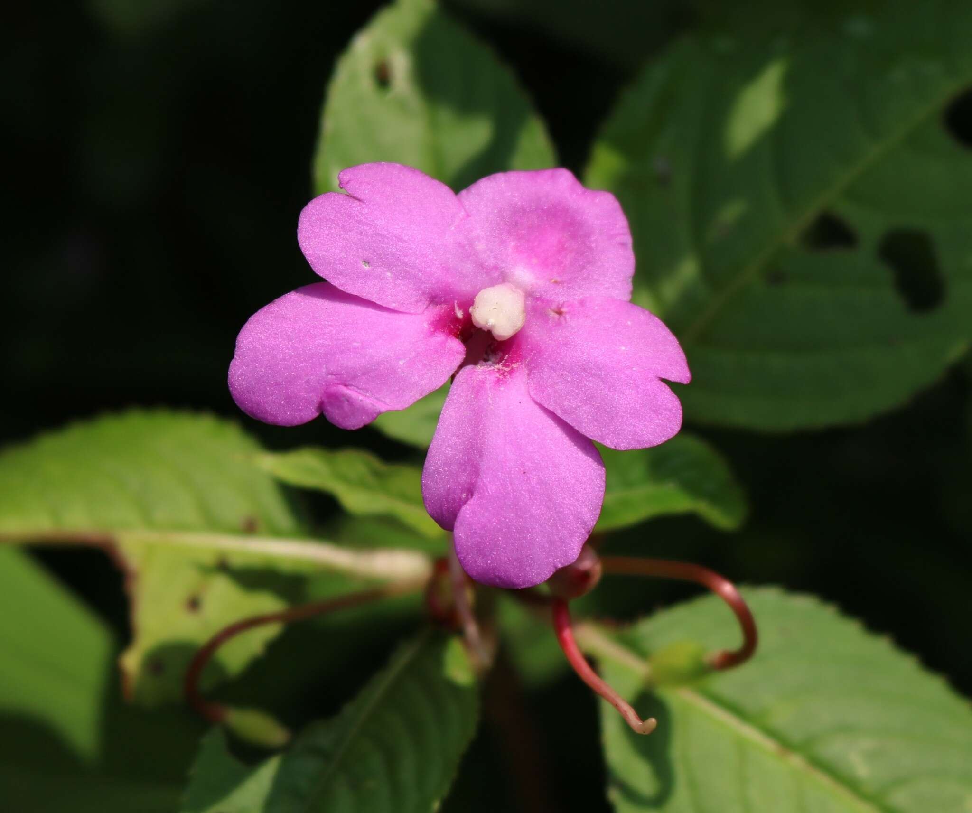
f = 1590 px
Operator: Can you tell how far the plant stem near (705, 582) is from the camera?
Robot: I'd say 13 centimeters.
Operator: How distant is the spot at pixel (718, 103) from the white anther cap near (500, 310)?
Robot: I get 5 centimeters.
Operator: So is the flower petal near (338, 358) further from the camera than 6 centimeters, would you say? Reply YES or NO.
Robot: YES
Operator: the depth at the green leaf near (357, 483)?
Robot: Close to 13 centimeters.
